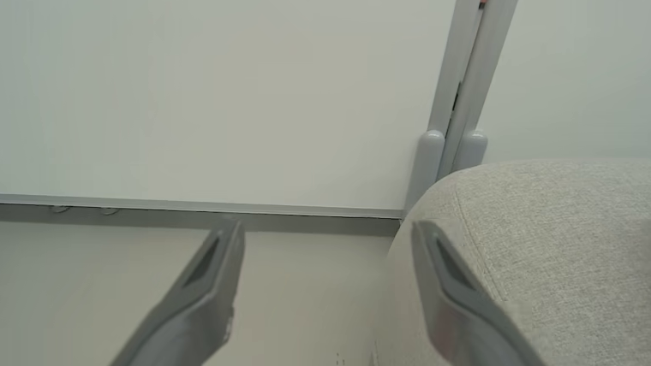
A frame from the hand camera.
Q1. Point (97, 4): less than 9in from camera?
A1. No

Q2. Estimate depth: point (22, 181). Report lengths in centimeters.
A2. Roughly 68.3cm

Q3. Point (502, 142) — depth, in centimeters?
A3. Roughly 68.1cm

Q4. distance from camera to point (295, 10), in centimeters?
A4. Roughly 55.1cm

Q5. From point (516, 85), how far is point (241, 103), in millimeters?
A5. Roughly 404mm

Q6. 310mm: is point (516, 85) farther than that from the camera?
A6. Yes

